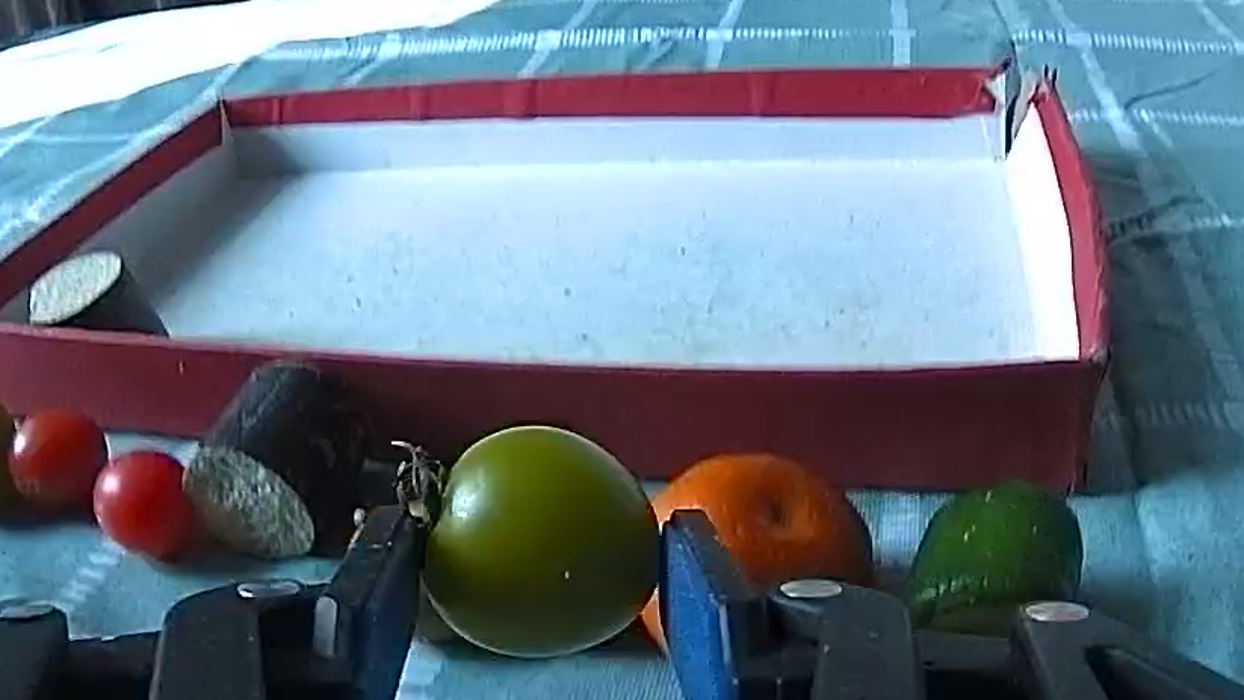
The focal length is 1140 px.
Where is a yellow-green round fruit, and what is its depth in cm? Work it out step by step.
Pixel: (544, 537)
Opposite edges: (511, 655), (581, 439)
Size in the image = √((581 - 511)² + (655 - 439)²) = 227 px
True size ≈ 2.8 cm
Distance from the camera = focal length × true size / size in the image = 1140 × 2.8 / 227 = 14.1 cm
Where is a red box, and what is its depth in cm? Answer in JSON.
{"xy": [578, 216], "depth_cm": 37.9}
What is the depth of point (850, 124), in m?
0.385
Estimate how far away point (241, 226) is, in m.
0.411
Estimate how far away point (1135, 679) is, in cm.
7.5
